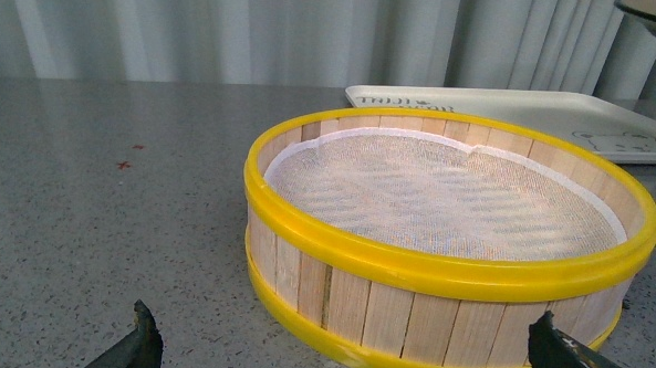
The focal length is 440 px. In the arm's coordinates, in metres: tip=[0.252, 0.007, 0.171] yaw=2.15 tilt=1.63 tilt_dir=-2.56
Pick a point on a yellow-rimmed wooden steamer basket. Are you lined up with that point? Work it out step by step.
Yellow-rimmed wooden steamer basket: pixel (408, 316)
Going straight down, the gripper lands: below the image
Offset right in the image ≈ 0.036 m
Offset up in the image ≈ 0.066 m
Image right, in the arm's axes = (cos(yaw), sin(yaw)) = (cos(2.15), sin(2.15)) = (-0.547, 0.837)
Image up, in the arm's axes = (-sin(yaw), cos(yaw)) = (-0.837, -0.547)
Move = offset right * image right + offset up * image up = 0.036 * (-0.547, 0.837) + 0.066 * (-0.837, -0.547) = (-0.075, -0.006) m
Goal = tip + move = (0.252, 0.007) + (-0.075, -0.006) = (0.177, 0.001) m
Distance to move = sqrt((-0.075)^2 + (-0.006)^2) = 0.075 m
Lined up (within 0.02 m)? 0.075 >= 0.02, so no
